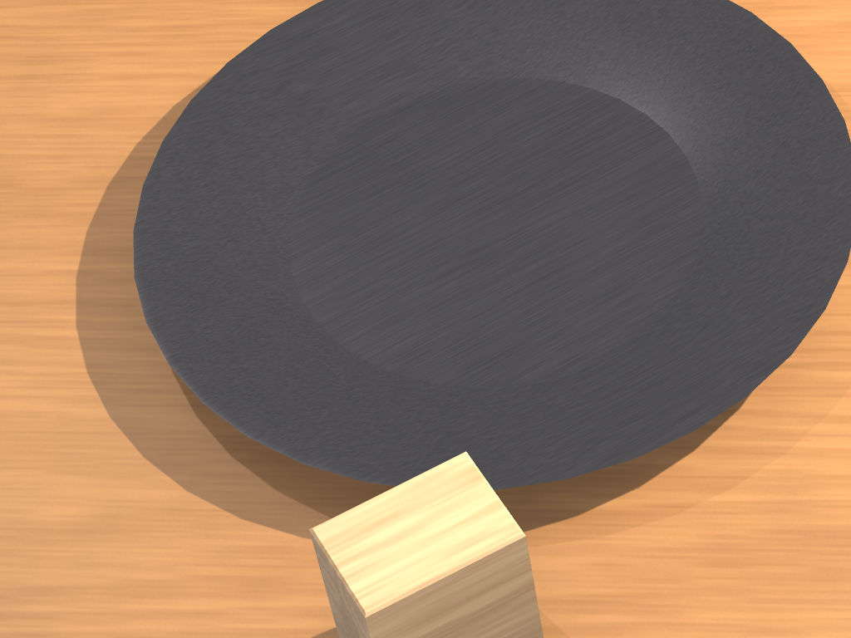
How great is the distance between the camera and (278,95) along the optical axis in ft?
3.35

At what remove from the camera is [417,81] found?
102.5cm

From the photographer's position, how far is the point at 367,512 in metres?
0.82

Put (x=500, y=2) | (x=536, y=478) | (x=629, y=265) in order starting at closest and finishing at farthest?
(x=536, y=478)
(x=629, y=265)
(x=500, y=2)

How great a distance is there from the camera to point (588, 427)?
89.5 centimetres

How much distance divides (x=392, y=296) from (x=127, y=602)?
151mm

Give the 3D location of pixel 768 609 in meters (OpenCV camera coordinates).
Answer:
(0.110, 0.093, 0.855)

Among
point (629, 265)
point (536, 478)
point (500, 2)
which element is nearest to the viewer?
point (536, 478)

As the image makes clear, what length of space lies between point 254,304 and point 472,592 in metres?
0.18

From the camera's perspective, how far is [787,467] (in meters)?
0.89

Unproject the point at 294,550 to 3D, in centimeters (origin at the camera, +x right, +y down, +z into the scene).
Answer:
(-4.4, 7.8, 89.5)

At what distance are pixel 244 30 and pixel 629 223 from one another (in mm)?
195

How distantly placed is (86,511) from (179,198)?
0.13 meters

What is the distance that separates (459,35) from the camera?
3.388 ft

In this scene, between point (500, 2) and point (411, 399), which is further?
point (500, 2)

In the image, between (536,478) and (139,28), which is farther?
(139,28)

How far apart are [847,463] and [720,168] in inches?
5.44

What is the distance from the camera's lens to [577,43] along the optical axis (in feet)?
3.36

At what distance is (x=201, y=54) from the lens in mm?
1060

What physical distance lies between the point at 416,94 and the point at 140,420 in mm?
176

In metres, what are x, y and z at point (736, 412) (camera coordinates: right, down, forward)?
(0.106, 0.032, 0.908)

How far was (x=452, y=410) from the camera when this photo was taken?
35.97 inches
